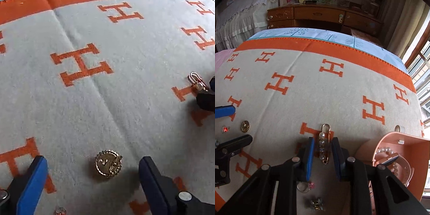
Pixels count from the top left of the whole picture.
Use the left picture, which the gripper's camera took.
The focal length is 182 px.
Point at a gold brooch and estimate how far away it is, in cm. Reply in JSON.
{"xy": [108, 166], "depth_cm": 12.2}
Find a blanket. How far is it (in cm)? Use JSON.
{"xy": [63, 96], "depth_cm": 15.0}
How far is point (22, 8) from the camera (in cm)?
21.2
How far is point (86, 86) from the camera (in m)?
0.155
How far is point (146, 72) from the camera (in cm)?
16.4
